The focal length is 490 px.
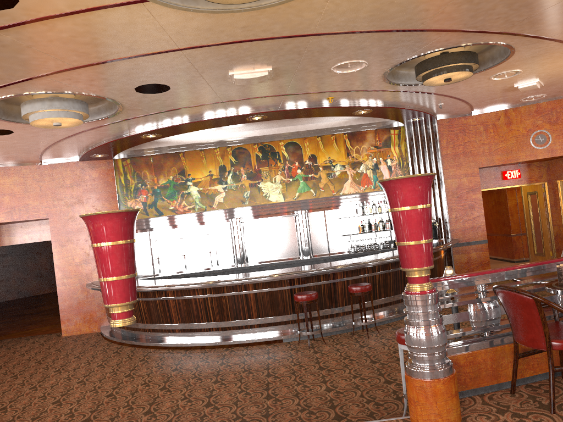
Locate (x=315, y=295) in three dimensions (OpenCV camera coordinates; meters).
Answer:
(0.49, 1.11, 6.94)

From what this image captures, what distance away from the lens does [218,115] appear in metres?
7.63

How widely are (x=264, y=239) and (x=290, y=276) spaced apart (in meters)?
3.47

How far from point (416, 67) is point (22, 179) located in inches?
311

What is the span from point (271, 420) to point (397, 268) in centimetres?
424

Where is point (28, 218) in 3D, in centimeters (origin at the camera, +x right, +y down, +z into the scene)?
(-512, 2, 986)

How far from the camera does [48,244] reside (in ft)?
68.7

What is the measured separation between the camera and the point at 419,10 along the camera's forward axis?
4.49 meters

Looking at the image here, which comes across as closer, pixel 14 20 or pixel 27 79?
pixel 14 20

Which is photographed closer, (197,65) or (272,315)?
(197,65)

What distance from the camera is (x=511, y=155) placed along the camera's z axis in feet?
32.7

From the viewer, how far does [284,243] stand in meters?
10.6

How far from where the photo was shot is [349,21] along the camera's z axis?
14.9 ft

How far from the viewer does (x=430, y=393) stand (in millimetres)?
3102

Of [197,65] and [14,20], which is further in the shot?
[197,65]

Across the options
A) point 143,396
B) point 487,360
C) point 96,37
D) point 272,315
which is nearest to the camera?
point 487,360

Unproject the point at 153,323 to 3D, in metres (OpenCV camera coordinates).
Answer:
(-2.13, 1.77, 8.13)

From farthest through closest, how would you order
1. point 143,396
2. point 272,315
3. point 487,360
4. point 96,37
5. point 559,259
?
point 272,315, point 143,396, point 96,37, point 559,259, point 487,360

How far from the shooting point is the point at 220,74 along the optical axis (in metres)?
5.66

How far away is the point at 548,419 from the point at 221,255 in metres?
8.13

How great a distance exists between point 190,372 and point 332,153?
5.81m

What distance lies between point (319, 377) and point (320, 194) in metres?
5.41

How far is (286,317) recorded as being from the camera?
7.52 metres
